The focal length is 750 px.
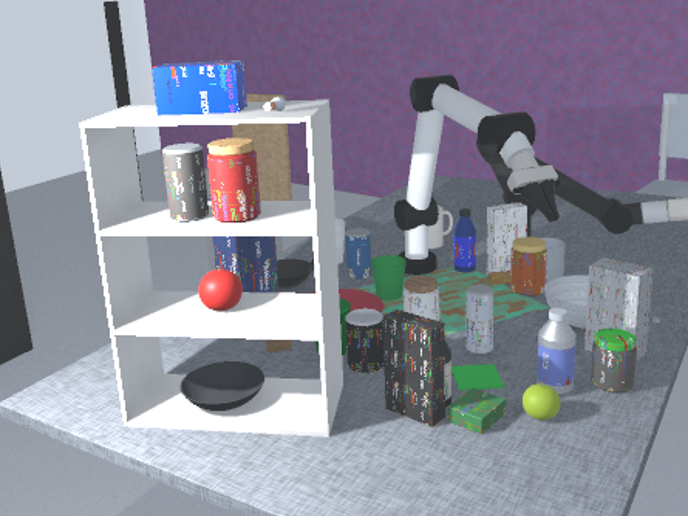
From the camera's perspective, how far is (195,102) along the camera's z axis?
1.17 m

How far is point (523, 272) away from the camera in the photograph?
1.78 meters

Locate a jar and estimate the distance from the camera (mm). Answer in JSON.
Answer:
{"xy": [527, 266], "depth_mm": 1768}

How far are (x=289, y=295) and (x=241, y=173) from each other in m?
0.29

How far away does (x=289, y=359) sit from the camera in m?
1.55

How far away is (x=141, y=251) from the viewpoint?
1.37 m

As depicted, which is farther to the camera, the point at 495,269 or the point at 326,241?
the point at 495,269

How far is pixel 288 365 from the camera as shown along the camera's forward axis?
1523mm

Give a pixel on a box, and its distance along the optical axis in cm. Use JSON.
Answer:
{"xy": [200, 87], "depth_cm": 116.0}

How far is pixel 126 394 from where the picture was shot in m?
1.32

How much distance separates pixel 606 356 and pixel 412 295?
43.7 cm

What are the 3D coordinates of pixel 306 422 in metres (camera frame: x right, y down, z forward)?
(-0.065, 0.284, 1.310)

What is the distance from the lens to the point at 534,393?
4.223 ft

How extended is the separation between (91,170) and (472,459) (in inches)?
29.83

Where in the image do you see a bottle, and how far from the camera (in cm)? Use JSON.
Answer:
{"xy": [557, 353], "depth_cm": 135.6}

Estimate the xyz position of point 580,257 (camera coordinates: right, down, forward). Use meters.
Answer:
(0.632, -0.003, 2.031)

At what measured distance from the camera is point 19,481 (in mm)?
2262

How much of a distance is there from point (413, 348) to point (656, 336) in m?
0.61

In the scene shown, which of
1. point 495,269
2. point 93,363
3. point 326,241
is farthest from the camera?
point 495,269

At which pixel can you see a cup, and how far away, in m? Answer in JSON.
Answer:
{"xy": [388, 275], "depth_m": 1.775}
